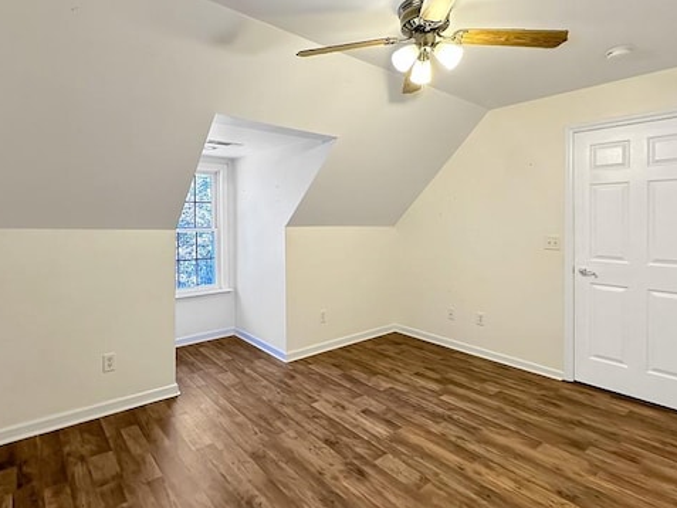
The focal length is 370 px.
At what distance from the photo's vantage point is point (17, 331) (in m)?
2.27

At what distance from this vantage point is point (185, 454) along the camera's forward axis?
2.15 metres

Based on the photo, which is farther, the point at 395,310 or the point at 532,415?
the point at 395,310

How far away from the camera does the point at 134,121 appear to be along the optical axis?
2085 millimetres

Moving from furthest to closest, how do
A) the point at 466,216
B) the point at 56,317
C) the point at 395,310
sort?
the point at 395,310, the point at 466,216, the point at 56,317

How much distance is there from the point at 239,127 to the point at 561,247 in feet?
9.42

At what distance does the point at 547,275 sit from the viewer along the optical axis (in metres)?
3.34

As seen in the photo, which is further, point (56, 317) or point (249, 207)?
point (249, 207)

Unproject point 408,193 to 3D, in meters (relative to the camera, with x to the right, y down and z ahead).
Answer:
(0.76, -0.68, 4.15)

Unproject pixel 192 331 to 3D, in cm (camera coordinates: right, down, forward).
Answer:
(-169, 88, 418)

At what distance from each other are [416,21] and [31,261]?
8.80 feet

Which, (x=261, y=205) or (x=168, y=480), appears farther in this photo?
(x=261, y=205)

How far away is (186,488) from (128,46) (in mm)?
2255

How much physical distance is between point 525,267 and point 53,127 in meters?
3.70

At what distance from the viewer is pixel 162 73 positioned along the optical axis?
6.35 feet

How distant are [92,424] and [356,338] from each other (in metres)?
2.61

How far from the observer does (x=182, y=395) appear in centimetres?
291

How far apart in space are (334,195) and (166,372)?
6.93ft

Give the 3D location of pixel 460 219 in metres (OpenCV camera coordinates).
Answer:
(1.27, -0.37, 3.93)

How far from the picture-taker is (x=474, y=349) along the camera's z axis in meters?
3.90

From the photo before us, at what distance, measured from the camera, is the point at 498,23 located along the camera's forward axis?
204cm

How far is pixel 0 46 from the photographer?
5.01 feet

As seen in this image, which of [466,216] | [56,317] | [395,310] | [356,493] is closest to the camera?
[356,493]
